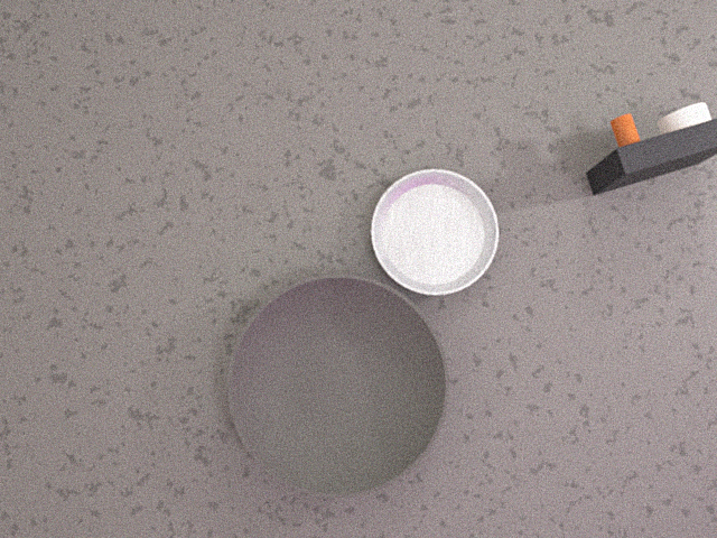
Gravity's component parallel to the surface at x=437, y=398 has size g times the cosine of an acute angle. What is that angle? 35 deg
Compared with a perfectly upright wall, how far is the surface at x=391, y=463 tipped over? 41 deg
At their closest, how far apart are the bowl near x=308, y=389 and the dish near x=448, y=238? 16 millimetres
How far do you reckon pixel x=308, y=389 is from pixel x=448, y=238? 163 millimetres
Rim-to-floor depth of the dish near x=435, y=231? 12 millimetres
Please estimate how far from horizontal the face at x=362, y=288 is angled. 54 deg
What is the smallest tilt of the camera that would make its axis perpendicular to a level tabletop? 7 deg
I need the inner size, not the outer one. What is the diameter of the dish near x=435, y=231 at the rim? 96 millimetres
